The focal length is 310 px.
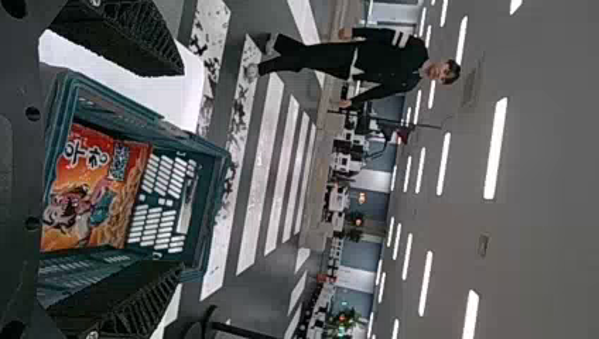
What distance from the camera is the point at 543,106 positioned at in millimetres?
2952

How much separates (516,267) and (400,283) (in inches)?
242.00

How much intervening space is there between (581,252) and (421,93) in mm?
8899

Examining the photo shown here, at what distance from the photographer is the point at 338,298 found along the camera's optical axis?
14599 millimetres

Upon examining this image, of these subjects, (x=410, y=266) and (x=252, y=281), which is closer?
(x=252, y=281)

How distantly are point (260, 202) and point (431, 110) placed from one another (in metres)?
6.365

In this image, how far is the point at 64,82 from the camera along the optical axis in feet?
0.714

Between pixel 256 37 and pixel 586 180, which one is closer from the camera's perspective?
pixel 586 180

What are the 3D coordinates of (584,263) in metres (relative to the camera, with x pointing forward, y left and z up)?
(2.110, -1.974, -0.663)

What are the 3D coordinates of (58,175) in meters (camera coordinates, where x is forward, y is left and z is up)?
(0.340, 0.270, -0.009)

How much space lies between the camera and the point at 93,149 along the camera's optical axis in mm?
385

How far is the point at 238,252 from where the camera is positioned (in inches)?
124.96

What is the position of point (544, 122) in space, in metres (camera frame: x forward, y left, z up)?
(2.890, -2.333, 0.438)

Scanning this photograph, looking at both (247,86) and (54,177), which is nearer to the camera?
(54,177)

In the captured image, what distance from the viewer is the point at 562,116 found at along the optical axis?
261.4 centimetres

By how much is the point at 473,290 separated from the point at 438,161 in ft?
11.406

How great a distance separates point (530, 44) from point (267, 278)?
176.70 inches

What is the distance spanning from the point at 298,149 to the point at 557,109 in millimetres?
3434

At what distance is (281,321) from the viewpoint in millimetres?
6217

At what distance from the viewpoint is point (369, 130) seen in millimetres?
10692

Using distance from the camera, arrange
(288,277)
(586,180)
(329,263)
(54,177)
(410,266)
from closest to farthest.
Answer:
(54,177) < (586,180) < (288,277) < (410,266) < (329,263)

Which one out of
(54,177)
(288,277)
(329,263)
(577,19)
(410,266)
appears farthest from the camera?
(329,263)

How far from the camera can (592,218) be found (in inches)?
82.69
